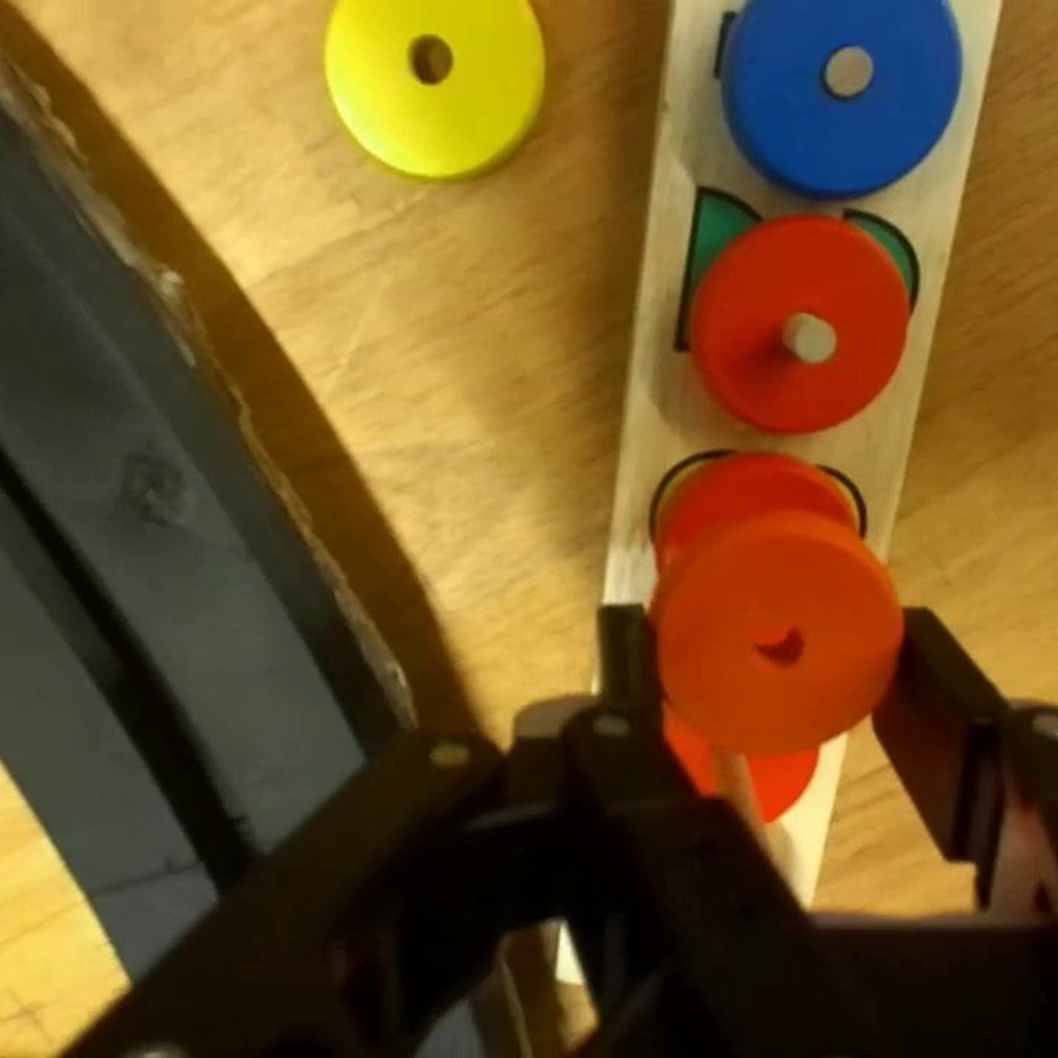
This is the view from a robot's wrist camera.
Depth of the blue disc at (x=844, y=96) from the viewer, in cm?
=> 17 cm
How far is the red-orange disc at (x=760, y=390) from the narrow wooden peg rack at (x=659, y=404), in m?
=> 0.02 m
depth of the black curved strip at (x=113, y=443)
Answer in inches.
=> 7 in
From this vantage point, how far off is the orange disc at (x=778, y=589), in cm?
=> 16 cm
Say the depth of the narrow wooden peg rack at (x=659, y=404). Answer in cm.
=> 20 cm
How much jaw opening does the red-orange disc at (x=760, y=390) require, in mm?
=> 36 mm
